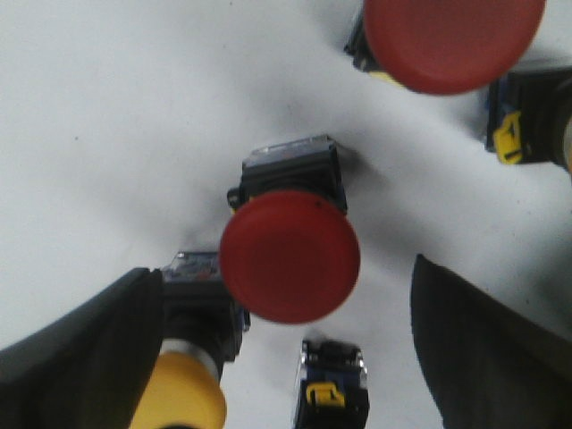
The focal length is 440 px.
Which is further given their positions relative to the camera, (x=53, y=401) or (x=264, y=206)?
(x=264, y=206)

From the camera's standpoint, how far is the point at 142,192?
7.64 inches

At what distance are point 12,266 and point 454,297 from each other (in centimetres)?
20.2

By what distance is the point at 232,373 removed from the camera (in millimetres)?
225

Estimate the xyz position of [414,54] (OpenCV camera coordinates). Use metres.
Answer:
(0.028, -0.031, 0.098)

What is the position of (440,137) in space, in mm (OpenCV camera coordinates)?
(63, -23, 179)

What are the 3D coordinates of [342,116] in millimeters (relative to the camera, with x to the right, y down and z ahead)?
(23, -32, 179)

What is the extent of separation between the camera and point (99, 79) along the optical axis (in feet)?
0.58

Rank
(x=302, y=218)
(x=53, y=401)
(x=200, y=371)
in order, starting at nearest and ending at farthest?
1. (x=53, y=401)
2. (x=302, y=218)
3. (x=200, y=371)

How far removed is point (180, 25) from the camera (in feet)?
0.56

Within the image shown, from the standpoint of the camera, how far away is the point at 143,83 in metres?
0.18

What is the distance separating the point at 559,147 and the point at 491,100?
0.120 ft

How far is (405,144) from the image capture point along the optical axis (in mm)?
181

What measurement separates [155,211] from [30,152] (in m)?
0.06

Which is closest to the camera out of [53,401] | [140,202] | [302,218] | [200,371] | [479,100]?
[53,401]

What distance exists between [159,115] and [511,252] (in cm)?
16.3

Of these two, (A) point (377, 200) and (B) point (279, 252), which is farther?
(A) point (377, 200)

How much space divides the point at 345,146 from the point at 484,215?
0.223 feet

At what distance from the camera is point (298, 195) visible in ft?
0.38

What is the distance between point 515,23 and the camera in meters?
0.10

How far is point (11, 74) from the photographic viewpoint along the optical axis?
7.06 inches

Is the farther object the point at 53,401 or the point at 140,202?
the point at 140,202

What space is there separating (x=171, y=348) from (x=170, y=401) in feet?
0.05
